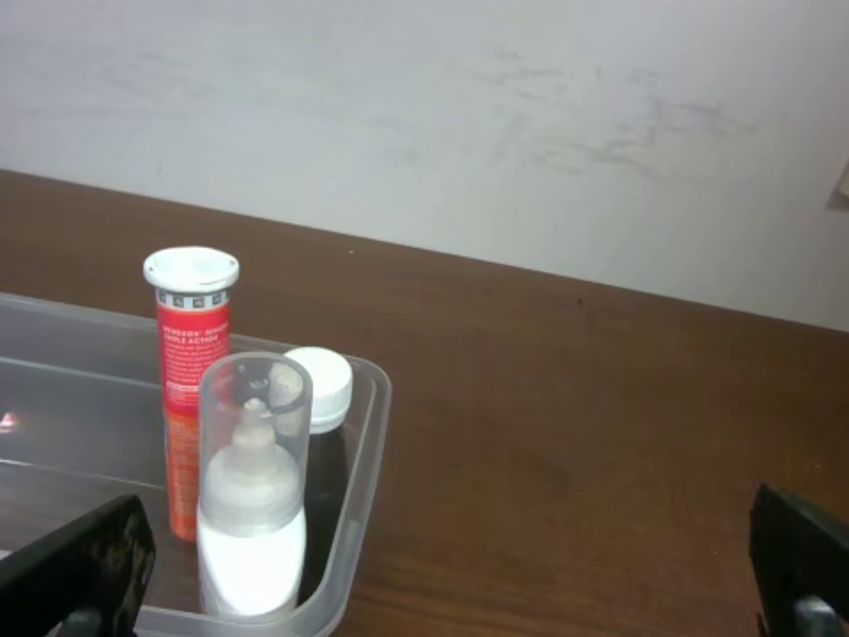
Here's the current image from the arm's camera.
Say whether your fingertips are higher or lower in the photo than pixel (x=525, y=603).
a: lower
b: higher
b

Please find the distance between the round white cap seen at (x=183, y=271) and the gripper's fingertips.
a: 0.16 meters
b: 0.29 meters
a

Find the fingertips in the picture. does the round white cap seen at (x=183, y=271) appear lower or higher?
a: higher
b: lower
a

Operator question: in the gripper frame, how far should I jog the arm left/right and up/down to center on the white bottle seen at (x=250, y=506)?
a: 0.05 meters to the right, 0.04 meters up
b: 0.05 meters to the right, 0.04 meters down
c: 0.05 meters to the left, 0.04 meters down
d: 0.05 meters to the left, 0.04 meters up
c

